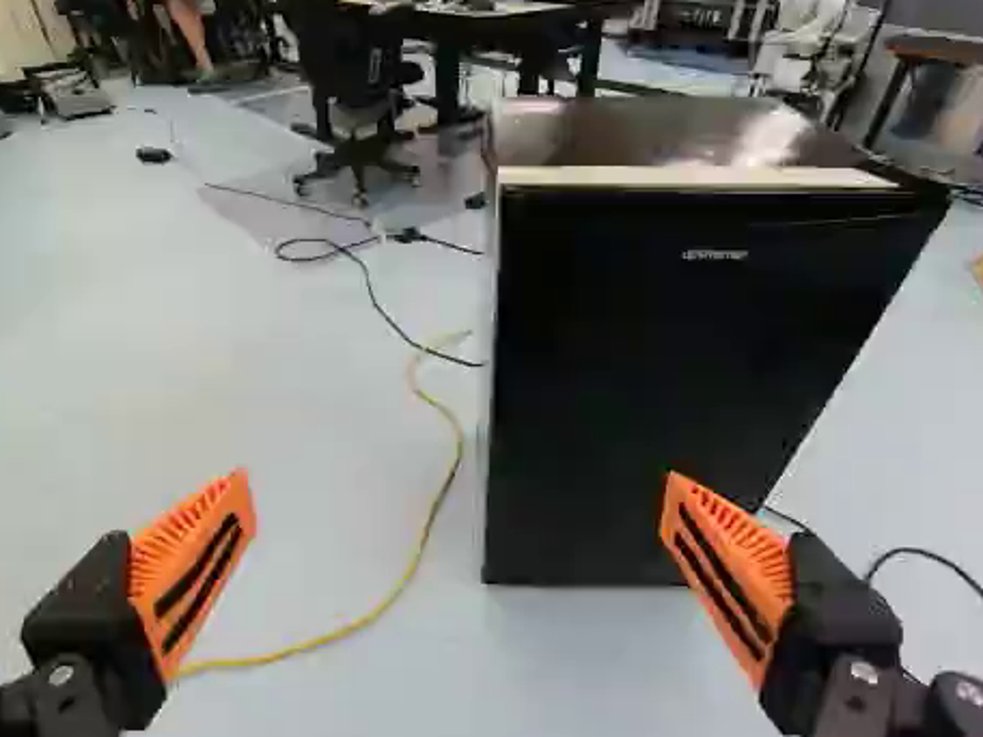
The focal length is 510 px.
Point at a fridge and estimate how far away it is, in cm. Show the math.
Position in the image: (684, 388)
Endpoints: (489, 337), (864, 342)
Size in pixels = √((864 − 489)² + (342 − 337)²) = 375 px
Actual size ≈ 45.8 cm
Depth = focal length × actual size / size in pixels = 510 × 45.8 / 375 = 62.3 cm
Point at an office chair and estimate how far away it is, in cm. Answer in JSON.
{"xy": [339, 44], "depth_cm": 194.4}
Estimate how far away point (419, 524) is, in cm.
111.9
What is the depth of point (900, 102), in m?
2.821
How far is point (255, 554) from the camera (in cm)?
106.4
